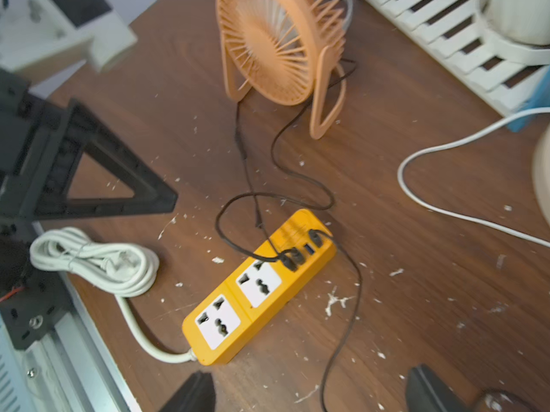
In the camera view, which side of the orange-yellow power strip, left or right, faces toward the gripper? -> Right
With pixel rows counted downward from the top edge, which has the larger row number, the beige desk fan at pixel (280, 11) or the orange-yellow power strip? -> The orange-yellow power strip
